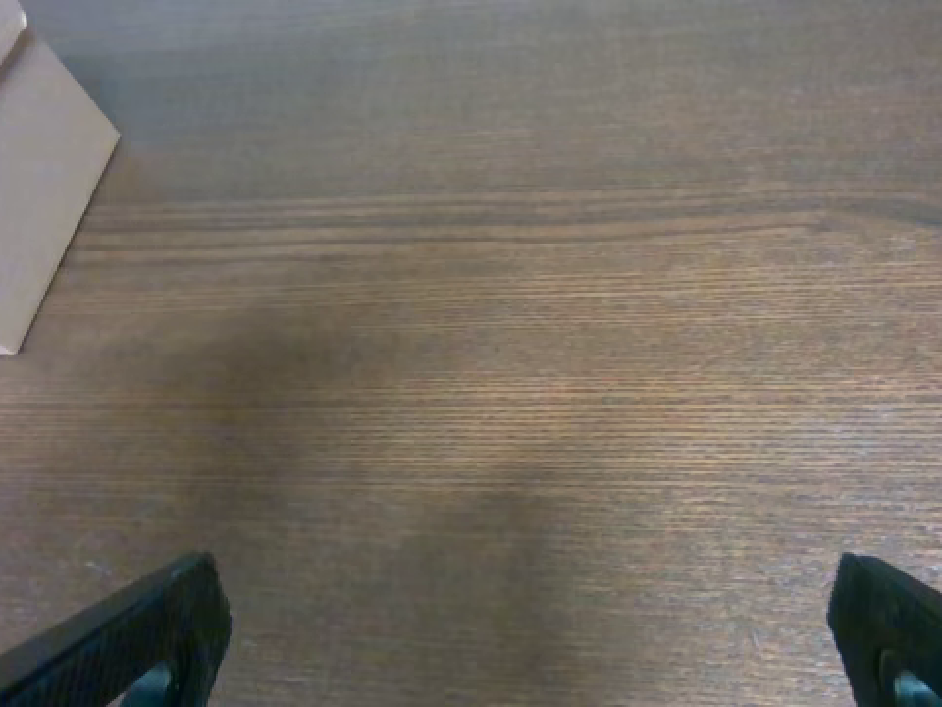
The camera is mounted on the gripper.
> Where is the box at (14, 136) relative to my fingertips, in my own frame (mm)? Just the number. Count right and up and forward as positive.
[-215, 44, 199]
